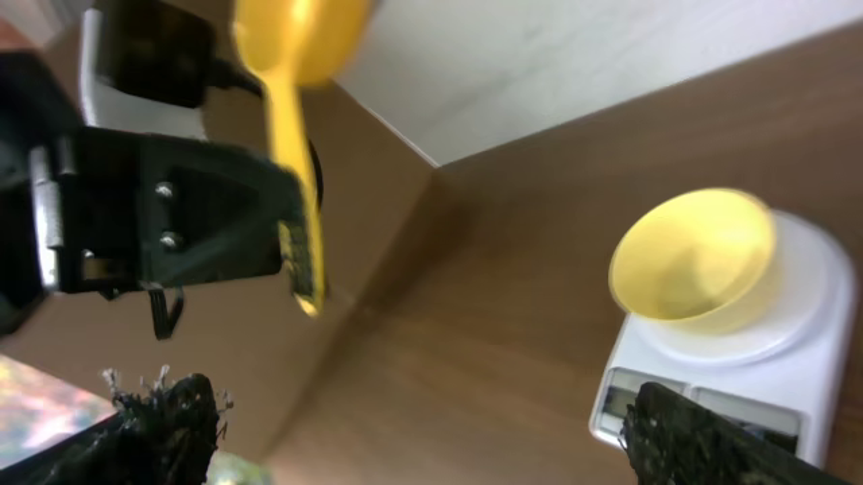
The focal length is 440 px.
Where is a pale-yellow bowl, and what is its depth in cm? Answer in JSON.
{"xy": [693, 267], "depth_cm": 36.1}
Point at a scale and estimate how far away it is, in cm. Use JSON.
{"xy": [759, 372], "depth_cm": 29.8}
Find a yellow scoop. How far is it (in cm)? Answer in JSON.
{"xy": [294, 34], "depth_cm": 16.8}
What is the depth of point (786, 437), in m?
0.270
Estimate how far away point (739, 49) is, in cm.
52.2
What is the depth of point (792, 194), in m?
0.376
